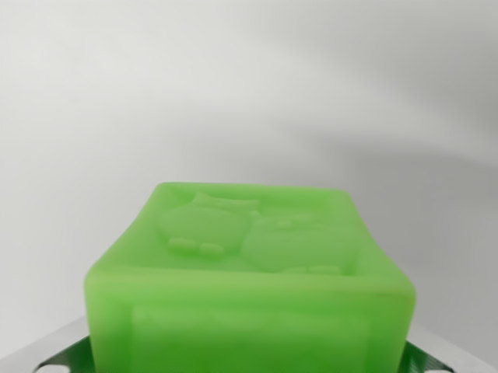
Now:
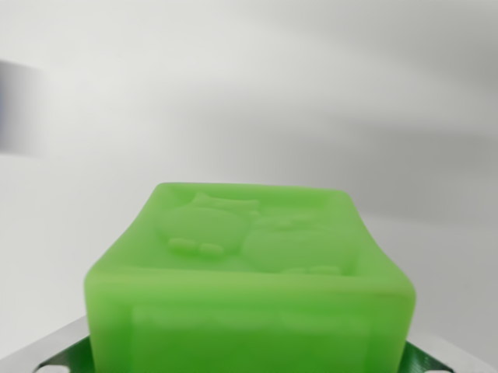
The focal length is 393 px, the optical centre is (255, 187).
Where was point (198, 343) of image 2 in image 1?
moved
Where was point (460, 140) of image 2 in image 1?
[331, 124]
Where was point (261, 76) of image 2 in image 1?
[100, 26]
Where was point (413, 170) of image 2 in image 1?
[279, 155]
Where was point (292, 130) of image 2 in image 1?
[139, 94]
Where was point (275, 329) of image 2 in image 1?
moved
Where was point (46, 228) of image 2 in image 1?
out of view
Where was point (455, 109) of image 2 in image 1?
[326, 88]
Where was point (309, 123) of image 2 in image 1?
[159, 88]
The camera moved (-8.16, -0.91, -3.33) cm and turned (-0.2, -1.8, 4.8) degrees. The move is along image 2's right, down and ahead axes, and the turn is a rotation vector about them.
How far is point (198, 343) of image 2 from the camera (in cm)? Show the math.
Match in image 1: it moved, so can't triangulate
Depth by eye ≈ 7.3 cm
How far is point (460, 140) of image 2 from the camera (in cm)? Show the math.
Match in image 1: (331, 124)
Lens distortion: small
Corrected for the turn = (331, 124) rotated by (0.2, 1.8, -4.8) degrees = (338, 115)
Disparity in x = 338 - 460 = -122 px
Pixels from centre = 338 - 255 = 83 px
Depth = (focal length * move right - pixels from centre * move ahead) / disparity = (393 * (-8.16) - 83 * (-3.33)) / (-122) = (-3206.88 - (-276.39)) / (-122) = -2930.49 / (-122) = 24.0 cm
